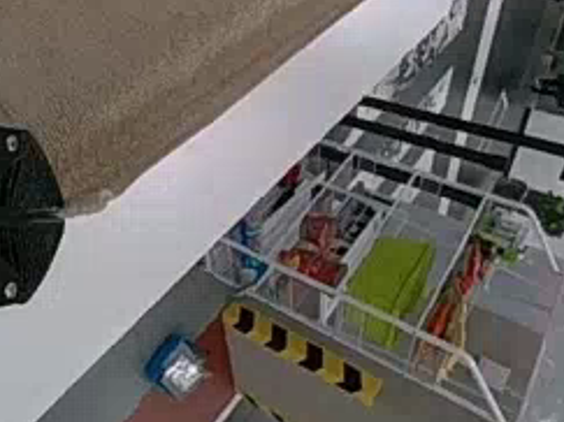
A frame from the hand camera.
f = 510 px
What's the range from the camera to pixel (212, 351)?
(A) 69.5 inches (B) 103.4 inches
B
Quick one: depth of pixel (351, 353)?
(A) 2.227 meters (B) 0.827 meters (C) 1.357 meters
A
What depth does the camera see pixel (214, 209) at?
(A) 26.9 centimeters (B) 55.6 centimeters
B
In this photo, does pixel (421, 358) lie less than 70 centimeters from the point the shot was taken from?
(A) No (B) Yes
A
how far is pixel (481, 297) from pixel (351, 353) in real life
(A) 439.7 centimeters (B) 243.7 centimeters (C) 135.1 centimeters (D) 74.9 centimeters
D
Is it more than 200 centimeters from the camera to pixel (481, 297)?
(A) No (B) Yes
B
